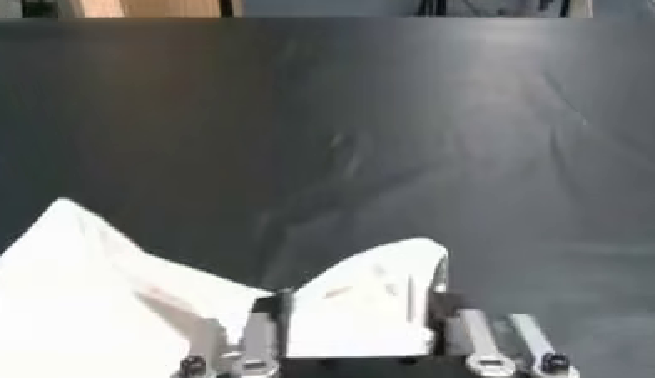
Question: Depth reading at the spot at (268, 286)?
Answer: about 256 mm

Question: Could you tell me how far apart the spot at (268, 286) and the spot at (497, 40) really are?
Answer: about 320 mm

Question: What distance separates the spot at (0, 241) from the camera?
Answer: about 293 mm

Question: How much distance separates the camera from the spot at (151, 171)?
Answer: about 338 mm

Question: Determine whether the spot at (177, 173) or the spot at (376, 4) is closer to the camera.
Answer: the spot at (177, 173)

